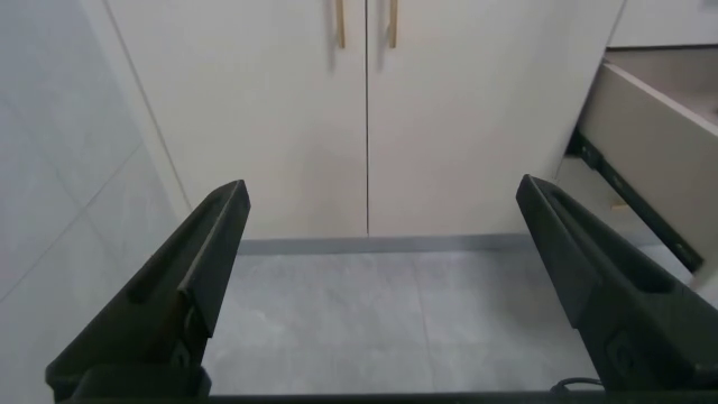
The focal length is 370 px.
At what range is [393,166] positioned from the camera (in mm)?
774

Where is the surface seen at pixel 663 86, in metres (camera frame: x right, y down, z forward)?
(0.560, -0.219, 0.664)

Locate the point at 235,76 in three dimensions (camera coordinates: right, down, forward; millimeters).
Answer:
(-213, -226, 639)

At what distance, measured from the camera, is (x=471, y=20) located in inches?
22.89

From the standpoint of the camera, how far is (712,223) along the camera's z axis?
1.481 ft

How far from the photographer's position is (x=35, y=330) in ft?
1.579

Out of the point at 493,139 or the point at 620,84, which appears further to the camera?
the point at 493,139

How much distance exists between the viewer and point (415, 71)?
636mm

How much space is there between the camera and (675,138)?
1.640 ft

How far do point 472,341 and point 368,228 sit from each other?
34.7 cm

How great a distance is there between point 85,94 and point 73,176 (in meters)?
0.133

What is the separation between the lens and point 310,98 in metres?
0.668

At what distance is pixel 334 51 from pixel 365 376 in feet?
2.063

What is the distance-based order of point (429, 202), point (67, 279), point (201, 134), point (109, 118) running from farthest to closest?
point (429, 202) > point (201, 134) > point (109, 118) > point (67, 279)

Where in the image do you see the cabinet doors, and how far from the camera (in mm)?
(449,101), 674 mm

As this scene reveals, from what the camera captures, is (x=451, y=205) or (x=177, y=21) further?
(x=451, y=205)

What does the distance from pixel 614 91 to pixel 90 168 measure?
0.879 m

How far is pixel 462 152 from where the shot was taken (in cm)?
74.9
